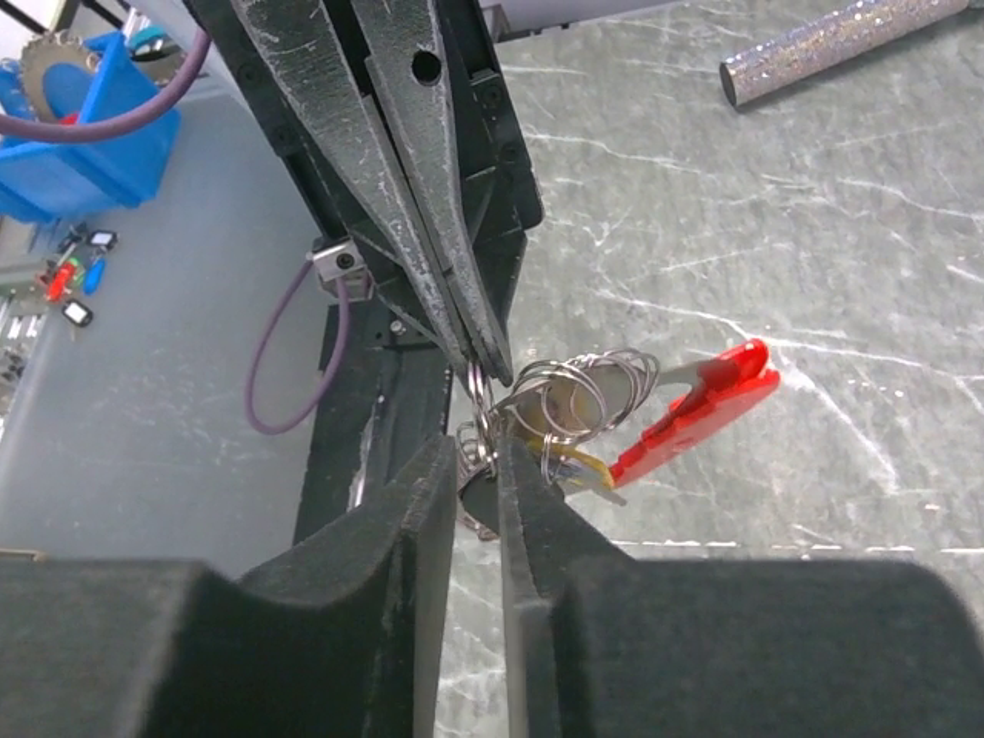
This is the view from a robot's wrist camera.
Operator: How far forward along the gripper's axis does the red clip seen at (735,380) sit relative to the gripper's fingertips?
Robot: Close to 3.2 centimeters.
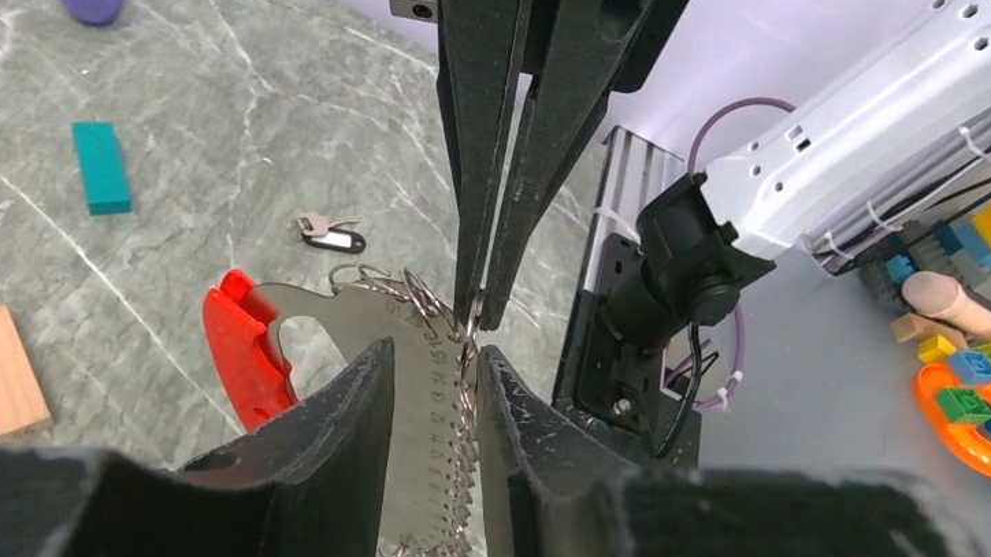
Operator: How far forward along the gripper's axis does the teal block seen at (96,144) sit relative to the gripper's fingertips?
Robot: Close to 25.1 centimeters.
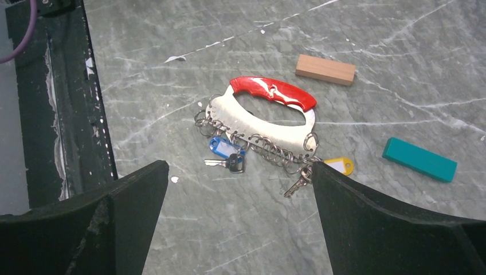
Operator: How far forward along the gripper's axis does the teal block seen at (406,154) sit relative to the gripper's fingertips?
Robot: Close to 9.1 centimeters.
